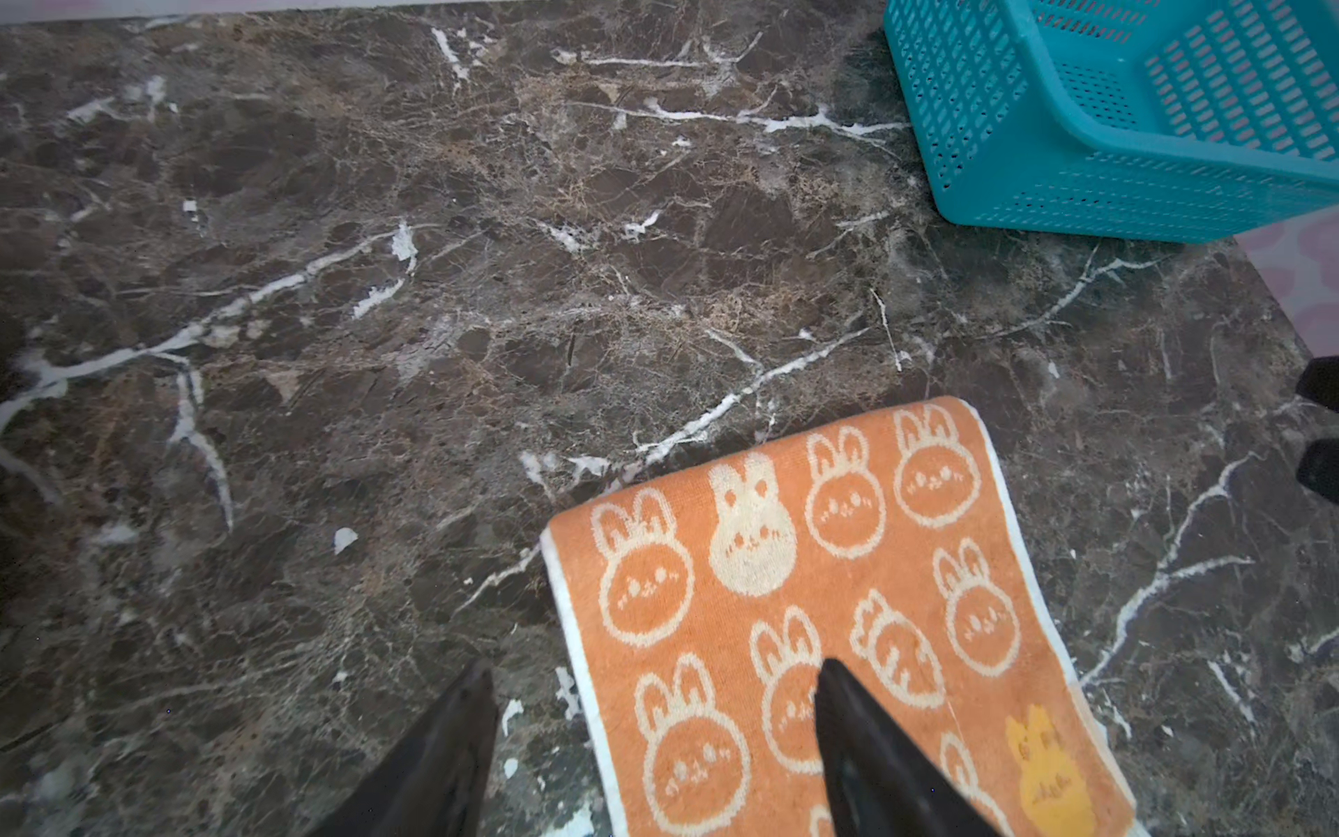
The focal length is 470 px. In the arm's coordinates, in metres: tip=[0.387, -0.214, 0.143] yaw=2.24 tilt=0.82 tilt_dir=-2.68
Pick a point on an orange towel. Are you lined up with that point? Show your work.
Orange towel: pixel (839, 545)
Going straight down, the gripper lands at: (585, 637)
Error right in the picture ≈ 0.136 m
Error up in the picture ≈ 0.039 m
Picture right, in the arm's axes = (cos(yaw), sin(yaw)) = (cos(2.24), sin(2.24)) = (-0.620, 0.784)
Picture up, in the arm's axes = (-sin(yaw), cos(yaw)) = (-0.784, -0.620)
Move = error right * picture right + error up * picture up = 0.136 * (-0.620, 0.784) + 0.039 * (-0.784, -0.620) = (-0.115, 0.082) m
Goal = tip + move = (0.387, -0.214) + (-0.115, 0.082) = (0.272, -0.132) m
Length of the move = sqrt((-0.115)^2 + 0.082^2) = 0.141 m
Lined up (within 0.02 m)? 0.141 >= 0.02, so no
